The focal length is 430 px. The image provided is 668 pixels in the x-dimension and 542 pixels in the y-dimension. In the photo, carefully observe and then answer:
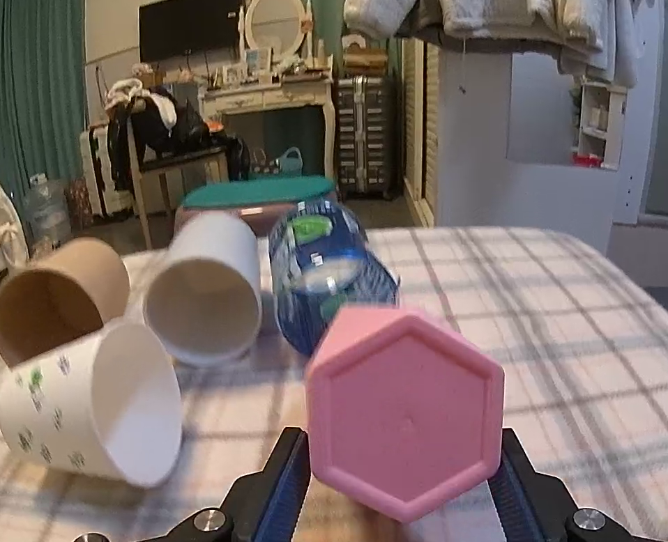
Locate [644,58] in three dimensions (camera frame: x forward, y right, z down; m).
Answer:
(0.987, 0.942, -0.736)

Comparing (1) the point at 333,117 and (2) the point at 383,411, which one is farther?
(1) the point at 333,117

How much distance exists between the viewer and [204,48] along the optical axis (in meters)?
2.444

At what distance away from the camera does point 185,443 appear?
0.193 meters

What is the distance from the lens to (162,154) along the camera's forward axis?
1.764 m

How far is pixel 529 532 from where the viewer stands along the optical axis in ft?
0.213

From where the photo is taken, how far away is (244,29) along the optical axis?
2362mm

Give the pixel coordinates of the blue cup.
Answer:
(330, 276)

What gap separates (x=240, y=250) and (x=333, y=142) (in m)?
2.147

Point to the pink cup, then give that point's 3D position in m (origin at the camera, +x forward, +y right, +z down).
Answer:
(406, 417), at (0.093, 0.016, 0.033)

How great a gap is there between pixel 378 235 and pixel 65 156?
11.131ft

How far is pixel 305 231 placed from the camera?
0.260 meters

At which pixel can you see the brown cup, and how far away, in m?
(58,297), 0.283 m

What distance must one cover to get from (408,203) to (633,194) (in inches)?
49.82

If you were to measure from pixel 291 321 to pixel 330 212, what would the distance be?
0.288 ft

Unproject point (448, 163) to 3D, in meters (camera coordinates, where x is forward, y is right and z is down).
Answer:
(1.181, 0.318, -0.316)

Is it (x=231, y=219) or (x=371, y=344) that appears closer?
(x=371, y=344)

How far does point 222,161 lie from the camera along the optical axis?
1.766 meters

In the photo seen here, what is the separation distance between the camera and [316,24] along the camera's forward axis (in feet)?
7.738
